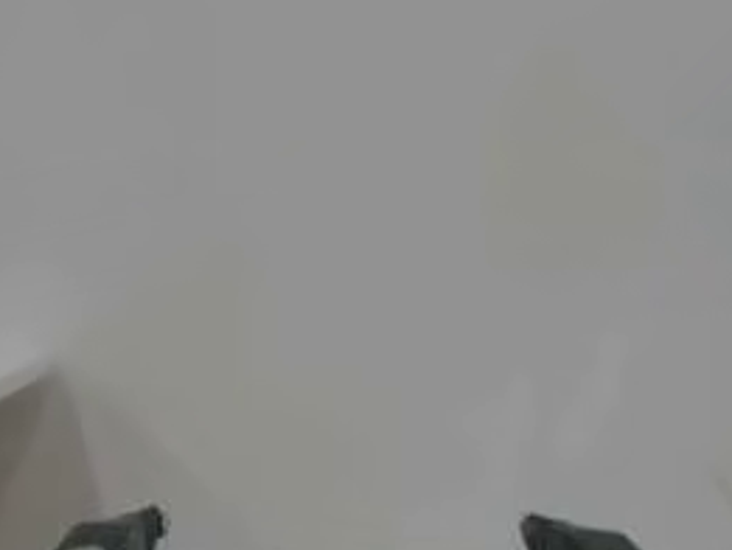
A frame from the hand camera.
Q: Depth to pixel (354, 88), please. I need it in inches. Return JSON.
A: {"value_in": 28.0}
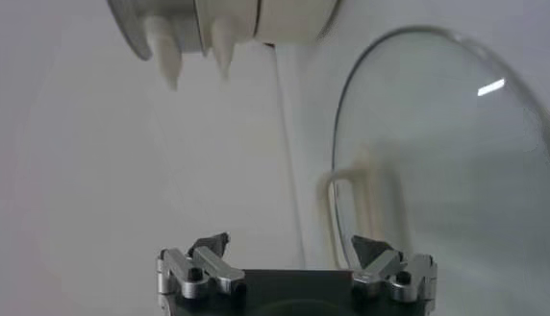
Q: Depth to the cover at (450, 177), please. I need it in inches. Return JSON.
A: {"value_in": 8.3}
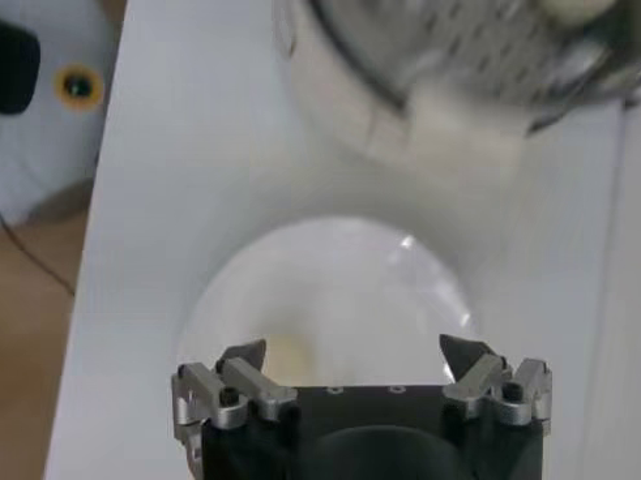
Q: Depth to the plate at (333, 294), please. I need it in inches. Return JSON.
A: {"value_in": 17.3}
